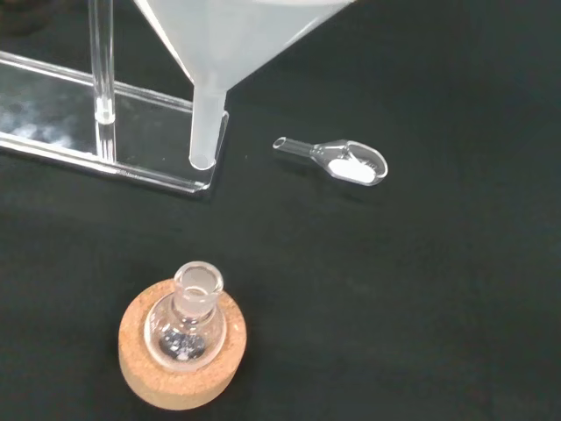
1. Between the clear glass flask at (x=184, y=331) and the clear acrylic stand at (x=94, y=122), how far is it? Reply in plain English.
Looks like 225 millimeters.
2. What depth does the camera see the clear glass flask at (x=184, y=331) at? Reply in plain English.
Close to 316 millimeters.
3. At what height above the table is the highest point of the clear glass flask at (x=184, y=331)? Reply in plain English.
It reaches 90 millimeters.
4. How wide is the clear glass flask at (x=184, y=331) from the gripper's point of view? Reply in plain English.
Looks like 45 millimeters.
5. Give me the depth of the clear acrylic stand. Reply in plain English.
I'd say 454 millimeters.
